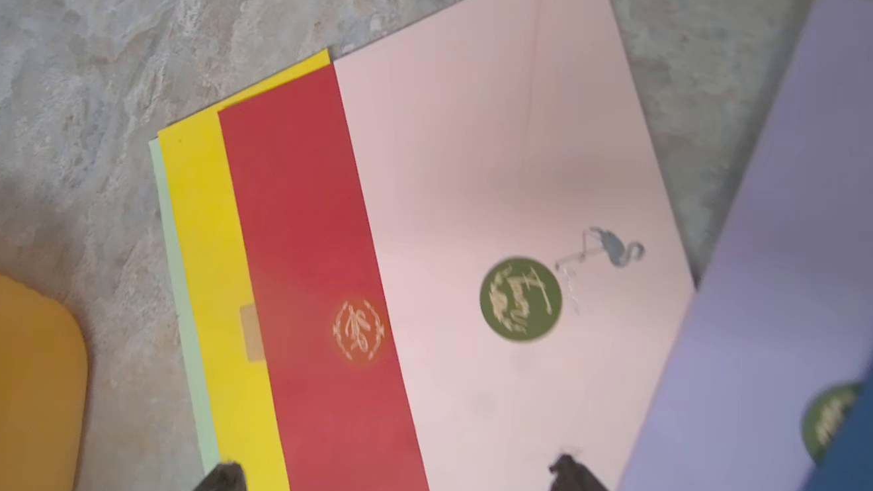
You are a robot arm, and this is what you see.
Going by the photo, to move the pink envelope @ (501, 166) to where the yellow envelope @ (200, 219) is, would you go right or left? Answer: left
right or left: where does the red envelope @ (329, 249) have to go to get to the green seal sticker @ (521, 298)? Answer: right
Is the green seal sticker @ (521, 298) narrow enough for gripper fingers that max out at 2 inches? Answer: yep
